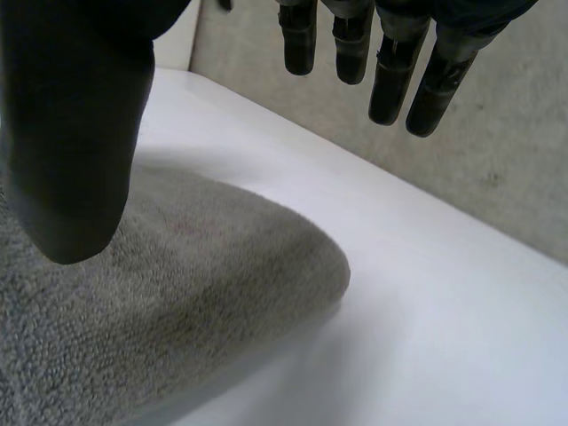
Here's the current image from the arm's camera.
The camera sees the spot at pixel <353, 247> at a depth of 39.8 cm.
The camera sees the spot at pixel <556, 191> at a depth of 52.9 cm.
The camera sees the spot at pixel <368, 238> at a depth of 42.5 cm.
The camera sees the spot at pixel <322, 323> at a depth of 28.5 cm.
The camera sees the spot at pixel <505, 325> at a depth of 35.9 cm.
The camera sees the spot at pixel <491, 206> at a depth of 58.7 cm.
